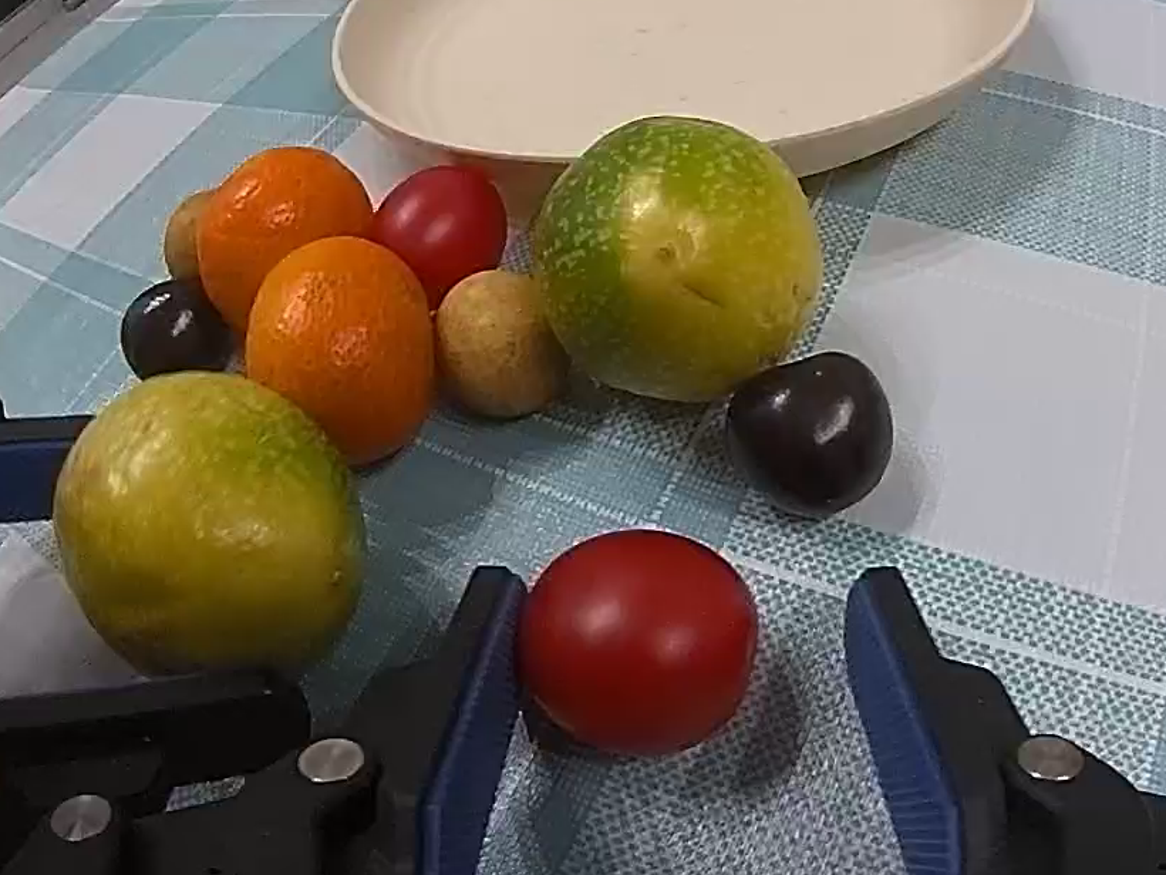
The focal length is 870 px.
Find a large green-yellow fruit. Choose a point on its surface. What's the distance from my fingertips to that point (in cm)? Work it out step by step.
Where the fingertips would meet: at (692, 622), depth ≈ 12.9 cm
Large green-yellow fruit: at (678, 262), depth ≈ 12.1 cm
Ahead = object depth - fingertip depth = 12.1 - 12.9 = -0.8 cm
Right of the fingertips ≈ -0.2 cm
Down from the fingertips ≈ -5.3 cm
Straight-line distance = √(ahead² + right² + down²) = √((-0.8)² + (-0.2)² + (-5.3)²) = 5.4 cm
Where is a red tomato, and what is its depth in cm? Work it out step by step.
Position in the image: (639, 628)
Edges: (525, 609), (748, 673)
Apparent size = √((748 - 525)² + (673 - 609)²) = 232 px
True size ≈ 3.0 cm
Depth = focal length · true size / apparent size = 870 · 3.0 / 232 = 11.2 cm
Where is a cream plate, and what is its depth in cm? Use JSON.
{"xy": [812, 4], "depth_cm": 24.3}
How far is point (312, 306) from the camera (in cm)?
13.2
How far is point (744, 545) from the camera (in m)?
0.141
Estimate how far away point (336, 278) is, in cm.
13.6
